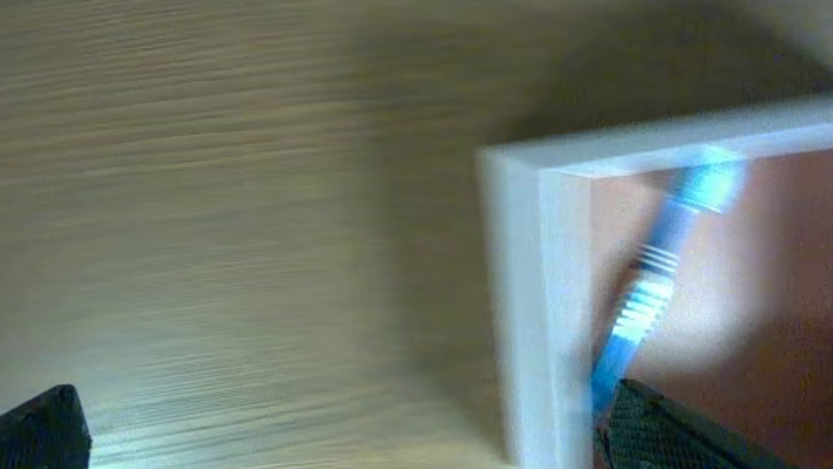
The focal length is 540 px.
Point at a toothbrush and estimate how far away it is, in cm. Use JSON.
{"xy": [704, 189], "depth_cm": 27.4}
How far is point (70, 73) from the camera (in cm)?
26.4
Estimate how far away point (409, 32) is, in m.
0.260
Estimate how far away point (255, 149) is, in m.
0.272
